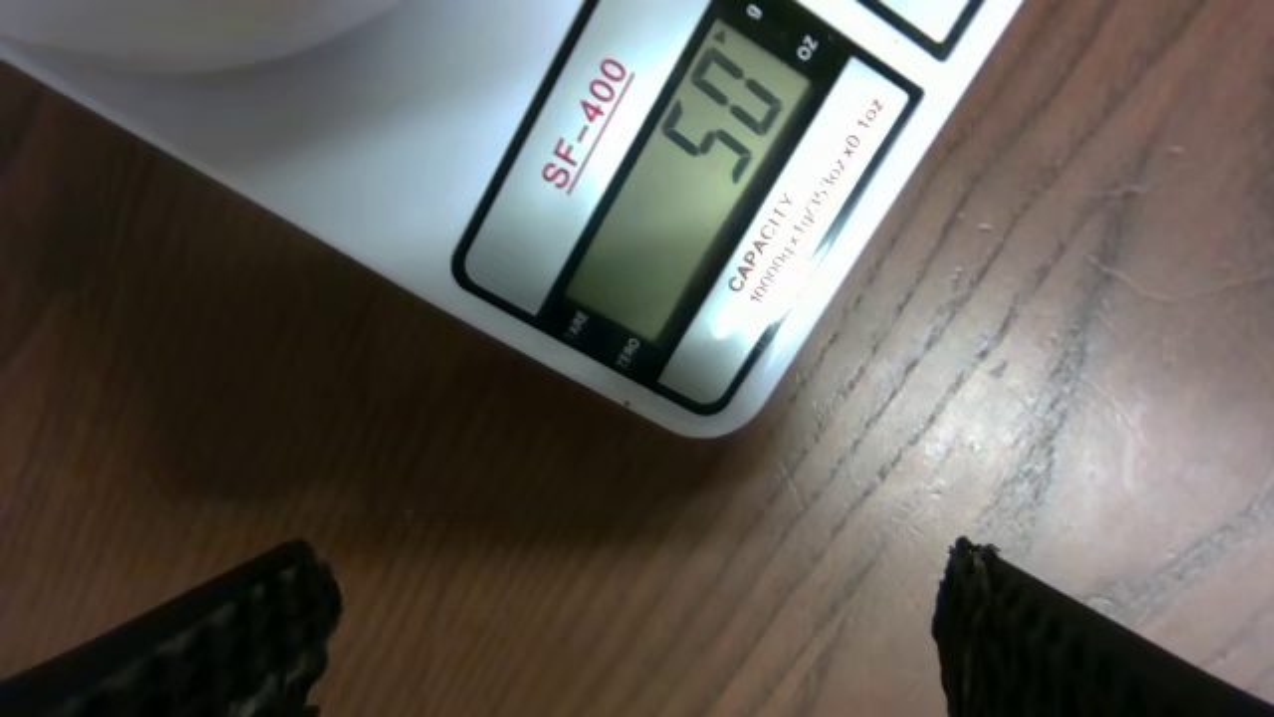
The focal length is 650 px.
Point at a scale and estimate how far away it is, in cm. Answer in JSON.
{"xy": [612, 168], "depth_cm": 11.1}
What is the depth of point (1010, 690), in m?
0.08
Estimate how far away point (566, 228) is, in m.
0.11
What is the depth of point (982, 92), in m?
0.12
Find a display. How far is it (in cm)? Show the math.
Pixel: (741, 92)
Edges: (605, 316), (766, 50)
Size in the image = √((766 − 605)² + (316 − 50)²) = 311 px
Actual size ≈ 5.3 cm
Depth = focal length × actual size ÷ size in the image = 650 × 5.3 ÷ 311 = 11.1 cm
